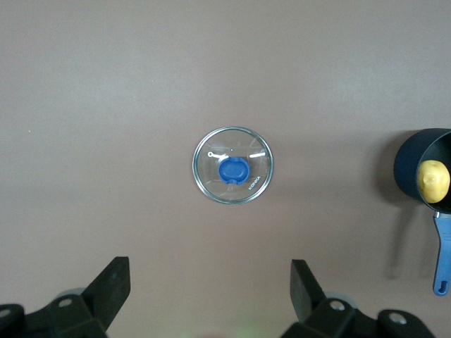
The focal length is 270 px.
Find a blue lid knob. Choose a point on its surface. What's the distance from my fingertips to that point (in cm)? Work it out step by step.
Where the fingertips would meet: at (210, 275), depth ≈ 16.4 cm
Blue lid knob: at (234, 170), depth ≈ 53.0 cm
Forward = object depth - fingertip depth = 53.0 - 16.4 = 36.6 cm
Right of the fingertips ≈ 2.3 cm
Down from the fingertips ≈ -6.5 cm
Total distance = sqrt(forward^2 + right^2 + down^2) = sqrt(36.6^2 + 2.3^2 + (-6.5)^2) = 37.2 cm
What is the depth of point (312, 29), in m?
0.541
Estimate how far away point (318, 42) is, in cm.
54.5
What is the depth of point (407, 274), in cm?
64.9
